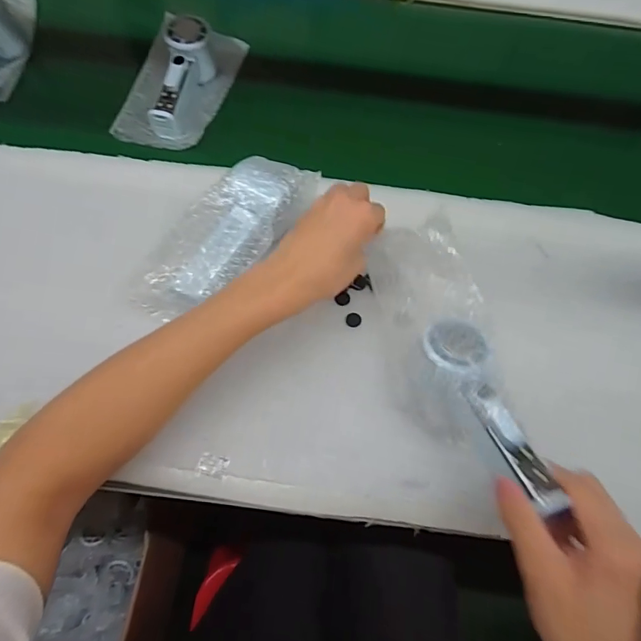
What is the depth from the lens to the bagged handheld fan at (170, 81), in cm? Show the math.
Edges: (203, 20), (142, 146)
Real size across the line of sight ≈ 17.5 cm
Apparent size = √((203 − 142)² + (146 − 20)²) = 140 px
Focal length ≈ 430 px
Depth = focal length × real size ÷ apparent size = 430 × 17.5 ÷ 140 = 53.8 cm
